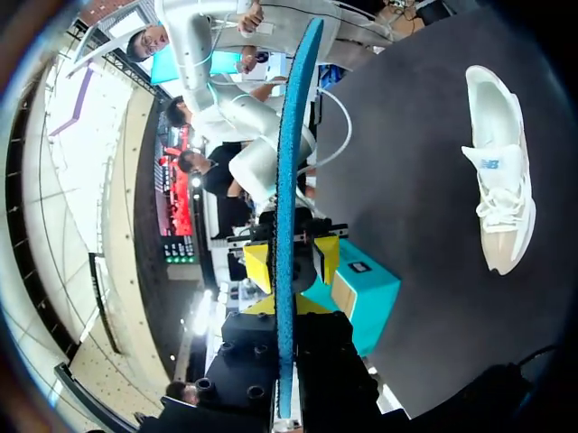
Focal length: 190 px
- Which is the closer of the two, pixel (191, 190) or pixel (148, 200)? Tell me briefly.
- I'd say pixel (148, 200).
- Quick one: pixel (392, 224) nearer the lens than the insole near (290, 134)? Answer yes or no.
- no
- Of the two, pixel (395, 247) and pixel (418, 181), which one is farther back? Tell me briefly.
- The more distant is pixel (395, 247).
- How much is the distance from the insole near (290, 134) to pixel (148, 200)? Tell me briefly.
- They're about 6578 mm apart.
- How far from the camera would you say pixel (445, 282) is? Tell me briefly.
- It's about 270 mm away.
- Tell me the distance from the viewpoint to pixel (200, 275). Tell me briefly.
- Maybe 6185 mm.
